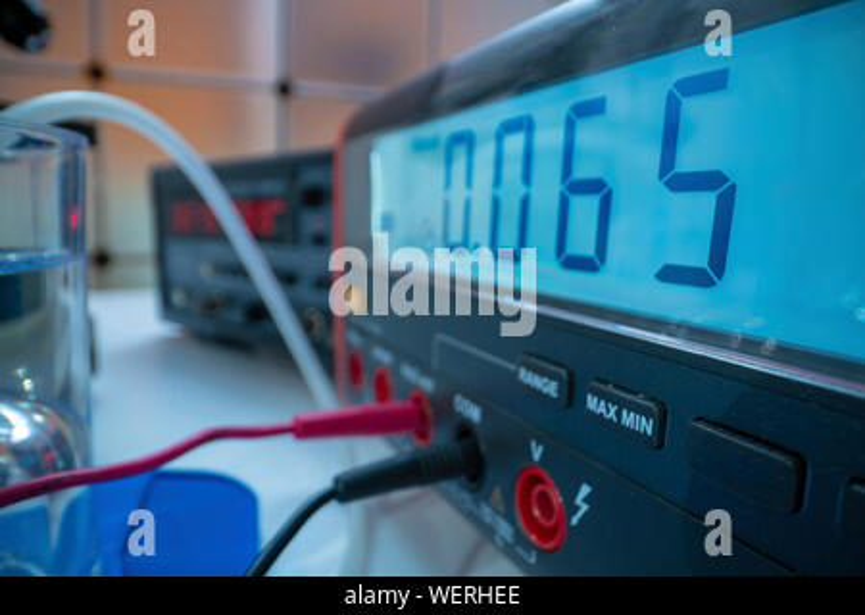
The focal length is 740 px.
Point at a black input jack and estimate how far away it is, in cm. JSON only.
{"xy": [479, 471], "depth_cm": 13.6}
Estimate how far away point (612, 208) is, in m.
0.11
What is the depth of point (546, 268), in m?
0.12
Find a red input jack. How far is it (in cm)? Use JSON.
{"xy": [541, 508], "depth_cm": 12.4}
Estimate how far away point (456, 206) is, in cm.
14.0
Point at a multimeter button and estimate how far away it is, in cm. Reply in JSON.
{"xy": [746, 467], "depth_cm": 9.1}
